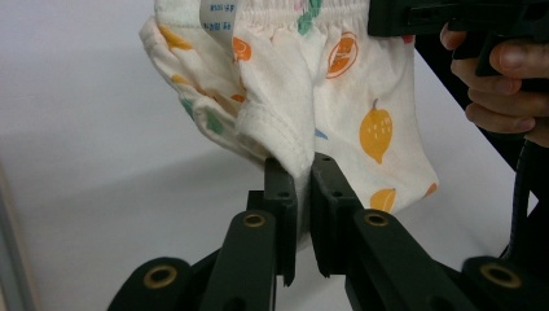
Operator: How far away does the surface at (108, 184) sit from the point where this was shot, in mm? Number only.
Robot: 206
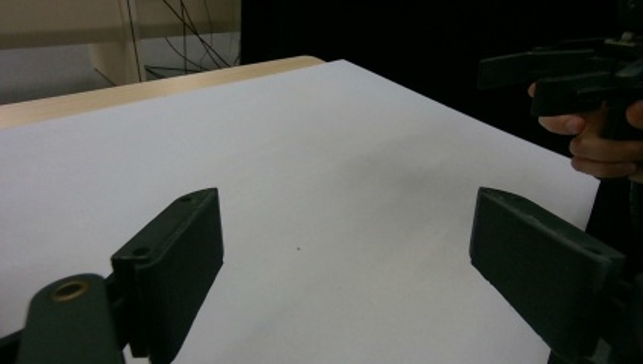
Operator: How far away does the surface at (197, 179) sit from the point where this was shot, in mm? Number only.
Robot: 334
